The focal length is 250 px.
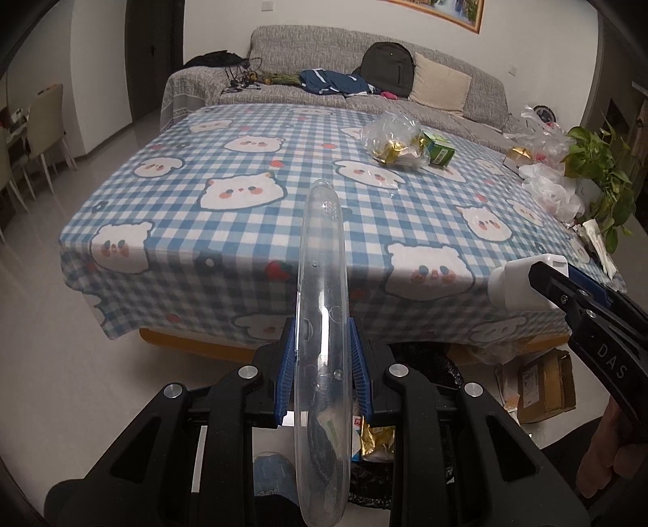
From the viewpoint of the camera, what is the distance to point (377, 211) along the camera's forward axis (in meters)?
0.278

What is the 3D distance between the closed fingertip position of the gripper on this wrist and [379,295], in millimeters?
128

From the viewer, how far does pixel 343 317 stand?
132 millimetres

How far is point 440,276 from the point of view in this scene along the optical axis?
22.7 cm

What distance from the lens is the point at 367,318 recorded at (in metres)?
0.283

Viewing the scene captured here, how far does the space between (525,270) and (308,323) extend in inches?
5.85

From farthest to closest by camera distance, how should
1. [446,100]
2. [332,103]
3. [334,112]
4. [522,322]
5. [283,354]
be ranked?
1. [446,100]
2. [332,103]
3. [334,112]
4. [522,322]
5. [283,354]

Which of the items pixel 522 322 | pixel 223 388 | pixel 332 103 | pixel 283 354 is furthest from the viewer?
pixel 332 103

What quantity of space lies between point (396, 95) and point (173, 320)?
1577 mm

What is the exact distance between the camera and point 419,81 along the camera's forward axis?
1172 mm

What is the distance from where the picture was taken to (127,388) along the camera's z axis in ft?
1.539

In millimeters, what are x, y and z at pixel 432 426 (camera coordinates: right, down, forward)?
(30, 43, 52)

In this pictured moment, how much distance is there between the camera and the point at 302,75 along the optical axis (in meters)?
1.026

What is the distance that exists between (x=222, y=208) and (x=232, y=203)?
0.044ft

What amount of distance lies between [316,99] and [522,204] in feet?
3.089

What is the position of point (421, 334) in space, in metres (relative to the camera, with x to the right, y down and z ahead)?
(0.139, 0.096, 0.321)

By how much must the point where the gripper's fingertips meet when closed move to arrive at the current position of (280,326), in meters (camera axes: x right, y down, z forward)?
(-0.050, 0.037, 0.162)

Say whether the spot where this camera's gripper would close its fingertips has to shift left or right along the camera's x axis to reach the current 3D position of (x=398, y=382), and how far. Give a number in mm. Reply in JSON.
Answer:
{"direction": "right", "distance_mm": 24}

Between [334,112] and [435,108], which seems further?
[435,108]

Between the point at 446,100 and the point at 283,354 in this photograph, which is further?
the point at 446,100

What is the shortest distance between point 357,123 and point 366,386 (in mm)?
590

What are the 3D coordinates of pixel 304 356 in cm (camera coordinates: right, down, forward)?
(-0.9, 4.6, 12.0)

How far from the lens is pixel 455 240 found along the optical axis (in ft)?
0.868

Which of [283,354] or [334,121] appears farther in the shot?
[334,121]

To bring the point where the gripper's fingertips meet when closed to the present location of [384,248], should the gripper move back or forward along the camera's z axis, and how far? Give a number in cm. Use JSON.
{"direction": "forward", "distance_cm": 10.8}

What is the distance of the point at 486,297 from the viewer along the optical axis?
25.0cm

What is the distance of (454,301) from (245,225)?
0.243 meters
